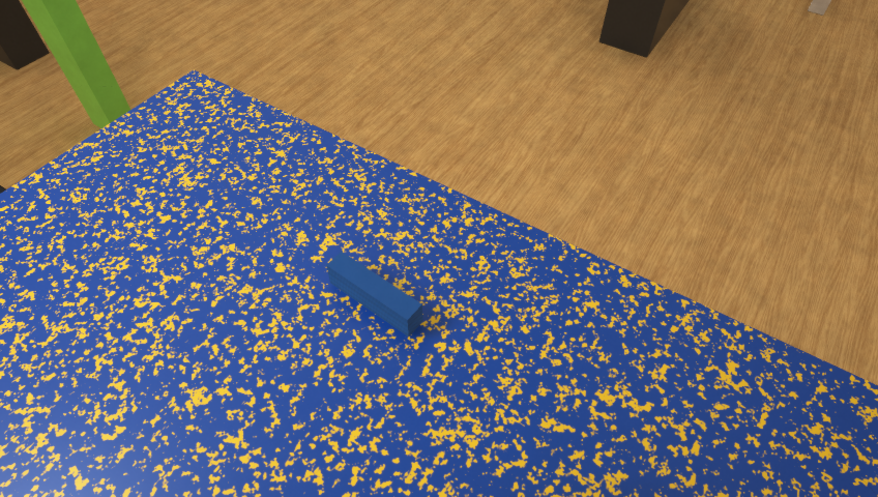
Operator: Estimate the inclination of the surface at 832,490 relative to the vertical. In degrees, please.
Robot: 90
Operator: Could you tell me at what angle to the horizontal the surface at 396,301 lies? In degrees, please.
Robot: 0
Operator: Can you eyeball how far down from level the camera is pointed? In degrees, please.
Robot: 51
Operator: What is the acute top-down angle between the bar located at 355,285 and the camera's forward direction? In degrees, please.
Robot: 53
